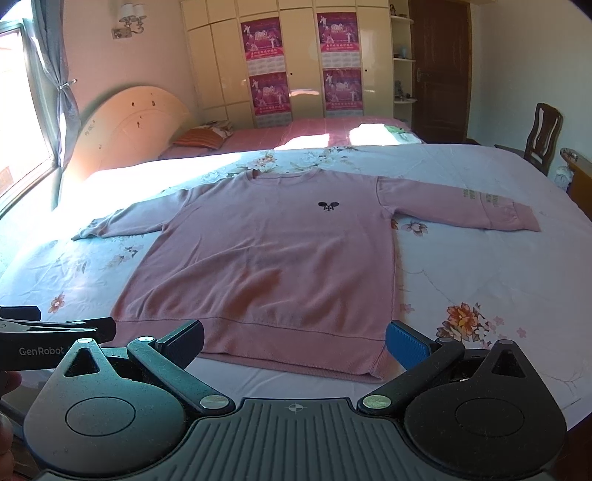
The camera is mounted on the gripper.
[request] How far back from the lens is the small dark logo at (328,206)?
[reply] Looks like 58.1 cm.
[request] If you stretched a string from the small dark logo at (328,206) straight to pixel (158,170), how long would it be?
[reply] I'd say 70.2 cm.
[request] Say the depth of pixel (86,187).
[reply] The depth is 87.1 cm.
